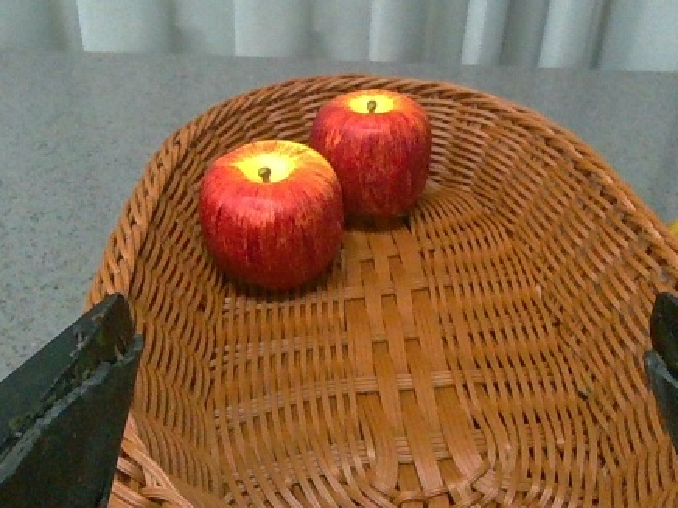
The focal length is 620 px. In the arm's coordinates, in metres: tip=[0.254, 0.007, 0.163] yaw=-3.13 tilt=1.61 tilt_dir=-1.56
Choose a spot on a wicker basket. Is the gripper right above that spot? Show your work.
Wicker basket: pixel (451, 387)
Spot straight below the gripper: below the image
Offset right in the image ≈ 0.049 m
Offset up in the image ≈ 0.108 m
Image right, in the arm's axes = (cos(yaw), sin(yaw)) = (cos(-3.13), sin(-3.13)) = (-1.000, -0.012)
Image up, in the arm's axes = (-sin(yaw), cos(yaw)) = (0.012, -1.000)
Move = offset right × image right + offset up × image up = 0.049 × (-1.000, -0.012) + 0.108 × (0.012, -1.000) = (-0.048, -0.109) m
Target = tip + move = (0.254, 0.007) + (-0.048, -0.109) = (0.206, -0.102) m
Distance to move = √((-0.048)² + (-0.109)²) = 0.119 m
Lined up (within 0.02 m)? 0.119 ≥ 0.02, so no
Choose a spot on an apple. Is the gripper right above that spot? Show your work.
Apple: pixel (271, 193)
Spot straight below the gripper: below the image
Offset right in the image ≈ -0.030 m
Offset up in the image ≈ 0.164 m
Image right, in the arm's axes = (cos(yaw), sin(yaw)) = (cos(-3.13), sin(-3.13)) = (-1.000, -0.012)
Image up, in the arm's axes = (-sin(yaw), cos(yaw)) = (0.012, -1.000)
Move = offset right × image right + offset up × image up = -0.030 × (-1.000, -0.012) + 0.164 × (0.012, -1.000) = (0.032, -0.164) m
Target = tip + move = (0.254, 0.007) + (0.032, -0.164) = (0.286, -0.157) m
Distance to move = √(0.032² + (-0.164)²) = 0.167 m
Lined up (within 0.02 m)? 0.167 ≥ 0.02, so no
